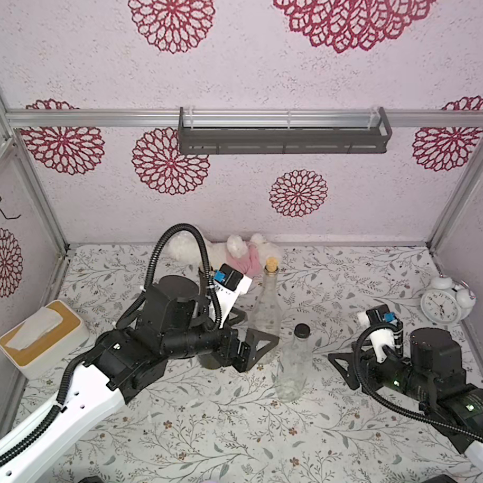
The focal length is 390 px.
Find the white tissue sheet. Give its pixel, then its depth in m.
(40, 322), 0.989 m
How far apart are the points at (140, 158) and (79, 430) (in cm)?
77.8
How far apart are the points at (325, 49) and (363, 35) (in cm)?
8.0
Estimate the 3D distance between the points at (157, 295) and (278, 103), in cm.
65.1
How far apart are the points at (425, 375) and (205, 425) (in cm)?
49.5
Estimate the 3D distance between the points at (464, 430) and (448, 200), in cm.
84.7
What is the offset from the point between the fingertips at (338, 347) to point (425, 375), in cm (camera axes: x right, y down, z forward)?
7.8, 1.2, -18.3
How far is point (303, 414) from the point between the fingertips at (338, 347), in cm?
22.7
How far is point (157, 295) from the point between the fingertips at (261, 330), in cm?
23.5
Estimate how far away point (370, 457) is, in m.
0.836
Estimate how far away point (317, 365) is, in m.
0.973
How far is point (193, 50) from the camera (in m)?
0.844
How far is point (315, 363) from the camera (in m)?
0.983
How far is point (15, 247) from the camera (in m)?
1.030
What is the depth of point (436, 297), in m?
1.013
